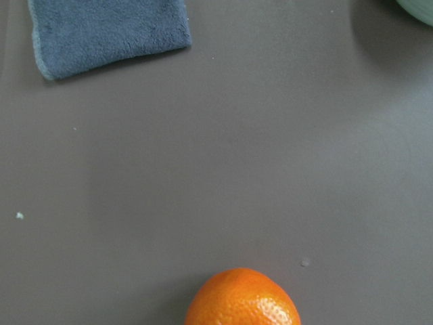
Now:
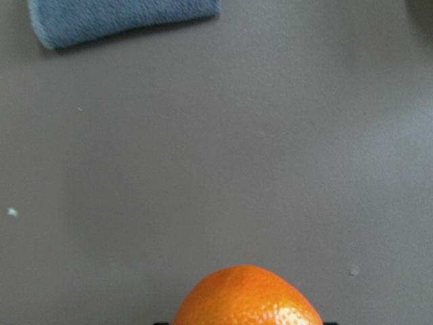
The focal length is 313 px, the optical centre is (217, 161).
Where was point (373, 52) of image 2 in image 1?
[322, 73]
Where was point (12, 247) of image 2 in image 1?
[20, 244]
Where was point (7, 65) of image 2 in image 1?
[17, 94]
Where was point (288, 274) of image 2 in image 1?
[248, 265]
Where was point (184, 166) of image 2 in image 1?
[161, 175]
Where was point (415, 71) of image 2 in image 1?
[359, 88]
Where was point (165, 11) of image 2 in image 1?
[143, 46]
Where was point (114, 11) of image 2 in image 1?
[102, 47]
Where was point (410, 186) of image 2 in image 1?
[354, 189]
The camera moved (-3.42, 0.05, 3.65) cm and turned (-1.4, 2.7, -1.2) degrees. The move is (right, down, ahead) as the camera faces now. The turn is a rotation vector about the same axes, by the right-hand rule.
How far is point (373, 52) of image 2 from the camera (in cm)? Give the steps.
In image 1: (322, 73)
Lens distortion: small
Without the rotation = (322, 73) rotated by (1.4, -2.7, 1.2) degrees = (308, 68)
Shift in x = 308 - 373 = -65 px
Pixels from centre = 308 - 217 = 91 px
Depth = (focal length * move right - pixels from centre * move ahead) / shift = (313 * (-3.42) - 91 * 3.65) / (-65) = (-1070.46 - 332.15) / (-65) = -1402.61 / (-65) = 21.6 cm
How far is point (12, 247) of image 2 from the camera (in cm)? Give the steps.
In image 1: (20, 244)
Lens distortion: small
Without the rotation = (20, 244) rotated by (1.4, -2.7, 1.2) degrees = (-2, 234)
Shift in x = -2 - 12 = -14 px
Pixels from centre = -2 - 217 = -219 px
Depth = (focal length * move right - pixels from centre * move ahead) / shift = (313 * (-3.42) - (-219) * 3.65) / (-14) = (-1070.46 - (-799.35)) / (-14) = -271.11 / (-14) = 19.4 cm
